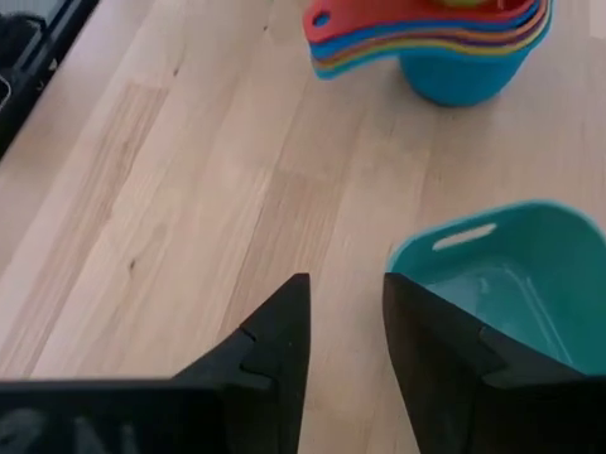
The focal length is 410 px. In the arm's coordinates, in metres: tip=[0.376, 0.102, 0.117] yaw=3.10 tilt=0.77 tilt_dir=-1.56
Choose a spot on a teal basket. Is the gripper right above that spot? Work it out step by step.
Teal basket: pixel (520, 262)
Where the gripper would land: (346, 350)
Gap right in the image ≈ 0.098 m
Gap up in the image ≈ 0.046 m
Image right, in the arm's axes = (cos(yaw), sin(yaw)) = (cos(3.10), sin(3.10)) = (-0.999, 0.042)
Image up, in the arm's axes = (-sin(yaw), cos(yaw)) = (-0.042, -0.999)
Move = gap right × image right + gap up × image up = 0.098 × (-0.999, 0.042) + 0.046 × (-0.042, -0.999) = (-0.100, -0.042) m
Goal = tip + move = (0.376, 0.102) + (-0.100, -0.042) = (0.276, 0.060) m
Length of the move = √((-0.100)² + (-0.042)²) = 0.108 m
Lined up (within 0.02 m)? 0.108 ≥ 0.02, so no
